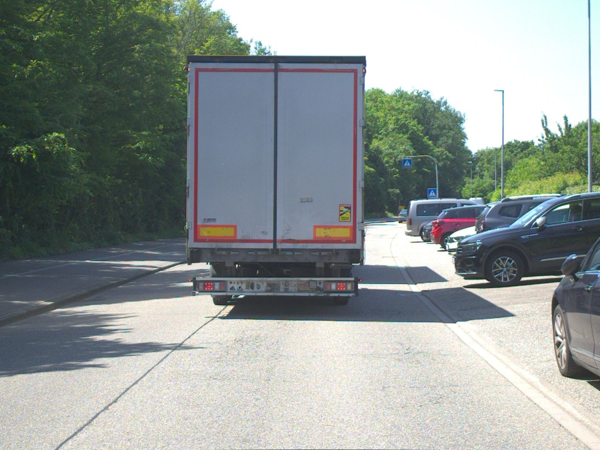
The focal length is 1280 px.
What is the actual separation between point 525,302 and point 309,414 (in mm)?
11270

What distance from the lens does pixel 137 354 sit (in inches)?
555

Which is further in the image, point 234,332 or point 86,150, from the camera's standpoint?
point 86,150

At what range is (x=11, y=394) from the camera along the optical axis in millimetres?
11037

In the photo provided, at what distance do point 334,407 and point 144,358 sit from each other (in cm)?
397

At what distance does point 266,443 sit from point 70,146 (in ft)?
103

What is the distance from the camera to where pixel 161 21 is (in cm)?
5004

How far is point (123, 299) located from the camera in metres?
24.1

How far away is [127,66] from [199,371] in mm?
38583

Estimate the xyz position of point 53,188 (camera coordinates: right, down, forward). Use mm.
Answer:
(-7413, -1097, 38773)

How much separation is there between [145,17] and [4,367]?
37571 millimetres

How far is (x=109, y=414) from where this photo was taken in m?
9.66

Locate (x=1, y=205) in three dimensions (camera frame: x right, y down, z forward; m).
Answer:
(-8.94, -0.59, 38.63)

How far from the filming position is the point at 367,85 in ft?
58.9

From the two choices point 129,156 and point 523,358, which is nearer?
point 523,358

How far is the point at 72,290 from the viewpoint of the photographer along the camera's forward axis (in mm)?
24903

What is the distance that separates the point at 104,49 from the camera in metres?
52.7

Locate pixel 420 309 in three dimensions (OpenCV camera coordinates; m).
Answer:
(1.93, 1.33, 20.42)

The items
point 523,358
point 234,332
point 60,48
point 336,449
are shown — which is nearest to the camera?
point 336,449

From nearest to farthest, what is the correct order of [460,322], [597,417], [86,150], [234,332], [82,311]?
1. [597,417]
2. [234,332]
3. [460,322]
4. [82,311]
5. [86,150]

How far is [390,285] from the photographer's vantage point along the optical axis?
86.7 ft

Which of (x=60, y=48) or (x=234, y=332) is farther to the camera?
(x=60, y=48)

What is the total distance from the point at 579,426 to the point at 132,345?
689 cm
